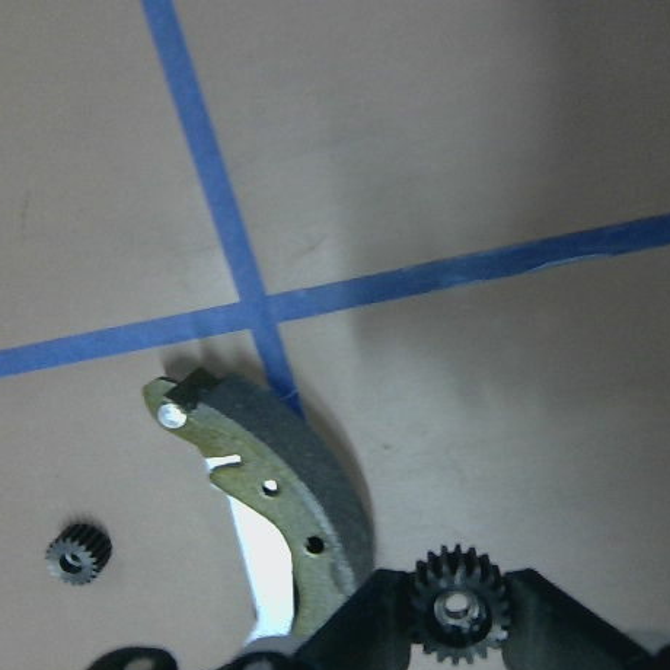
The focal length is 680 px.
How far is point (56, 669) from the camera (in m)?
0.29
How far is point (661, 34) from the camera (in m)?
0.20
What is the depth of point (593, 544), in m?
0.25
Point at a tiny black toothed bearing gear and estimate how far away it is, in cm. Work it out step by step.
Position in the image: (459, 590)
Edge pixels: (412, 604), (507, 604)
Apparent size = 507 - 412 = 95 px
Real size ≈ 2.0 cm
Depth = focal length × real size / apparent size = 680 × 2.0 / 95 = 14.3 cm
